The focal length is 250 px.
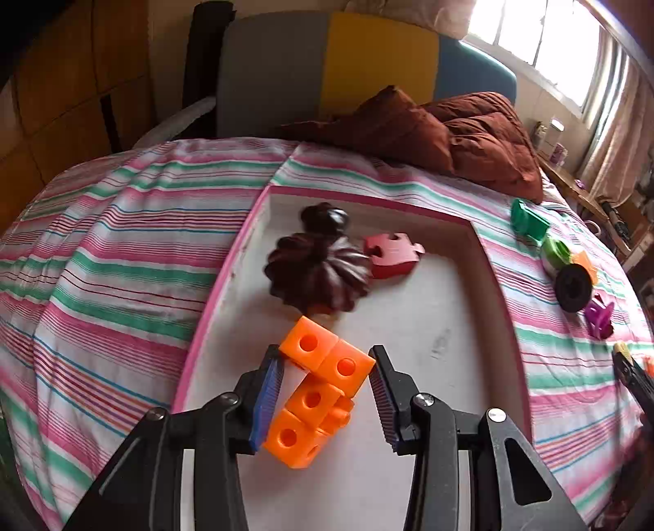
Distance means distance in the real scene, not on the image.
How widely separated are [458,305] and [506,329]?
0.150 feet

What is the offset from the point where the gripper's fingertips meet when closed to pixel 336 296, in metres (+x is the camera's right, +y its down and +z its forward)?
(0.007, -0.029, 0.003)

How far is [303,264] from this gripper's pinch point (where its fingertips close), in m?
0.048

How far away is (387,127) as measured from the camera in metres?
0.279

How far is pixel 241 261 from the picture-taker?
166 millimetres

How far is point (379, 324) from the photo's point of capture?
0.524 feet

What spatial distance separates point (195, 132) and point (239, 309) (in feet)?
3.114

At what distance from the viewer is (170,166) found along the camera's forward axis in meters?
0.274

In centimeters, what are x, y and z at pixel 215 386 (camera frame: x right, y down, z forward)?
(-6.2, 5.8, 12.5)

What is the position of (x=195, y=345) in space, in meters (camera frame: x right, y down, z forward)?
(-0.065, 0.031, 0.113)

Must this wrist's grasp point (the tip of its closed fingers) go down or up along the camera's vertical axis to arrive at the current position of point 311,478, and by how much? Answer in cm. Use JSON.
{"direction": "down", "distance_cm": 6.4}

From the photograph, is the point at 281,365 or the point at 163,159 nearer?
the point at 281,365

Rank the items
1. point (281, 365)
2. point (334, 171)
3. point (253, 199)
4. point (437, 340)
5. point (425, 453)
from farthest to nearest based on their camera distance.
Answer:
point (334, 171) > point (253, 199) > point (437, 340) > point (281, 365) > point (425, 453)

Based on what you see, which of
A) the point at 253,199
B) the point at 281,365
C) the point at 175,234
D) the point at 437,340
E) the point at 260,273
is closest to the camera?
the point at 281,365

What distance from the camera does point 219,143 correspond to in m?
0.330

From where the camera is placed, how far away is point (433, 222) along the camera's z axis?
0.669ft

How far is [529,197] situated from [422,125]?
0.961 feet

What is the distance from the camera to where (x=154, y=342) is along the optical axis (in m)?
0.140

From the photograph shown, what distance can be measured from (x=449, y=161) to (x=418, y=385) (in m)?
0.319

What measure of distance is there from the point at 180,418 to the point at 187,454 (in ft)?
0.205

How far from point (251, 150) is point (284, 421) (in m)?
0.338

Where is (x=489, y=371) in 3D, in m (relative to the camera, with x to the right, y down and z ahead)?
(0.116, 0.060, 0.141)

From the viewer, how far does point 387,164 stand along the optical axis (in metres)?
0.314

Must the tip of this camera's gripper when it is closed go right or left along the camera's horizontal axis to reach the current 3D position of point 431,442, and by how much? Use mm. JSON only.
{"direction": "right", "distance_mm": 30}

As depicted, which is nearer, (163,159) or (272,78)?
(163,159)

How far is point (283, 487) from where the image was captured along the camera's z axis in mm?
96
